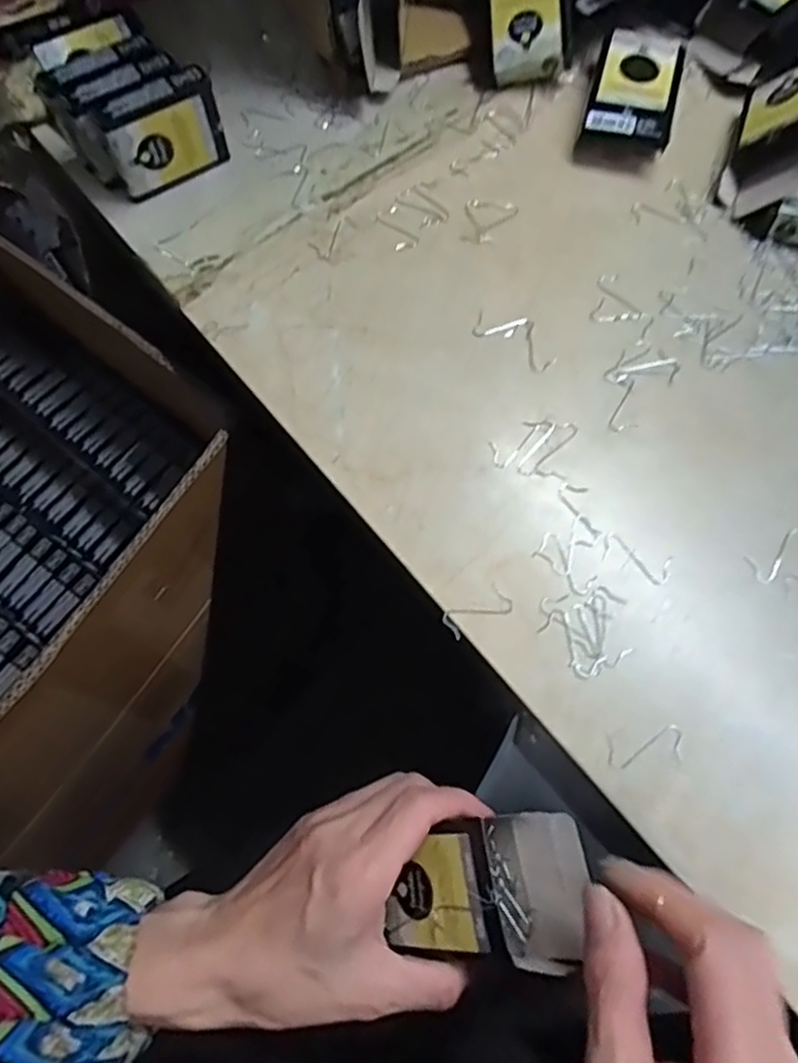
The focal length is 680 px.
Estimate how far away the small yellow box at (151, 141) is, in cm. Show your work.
Endpoints: (106, 156), (216, 103)
Real size ≈ 7.6 cm
Apparent size = √((216 - 106)² + (156 - 103)²) = 122 px
Distance from the camera = focal length × real size / apparent size = 680 × 7.6 / 122 = 42.4 cm
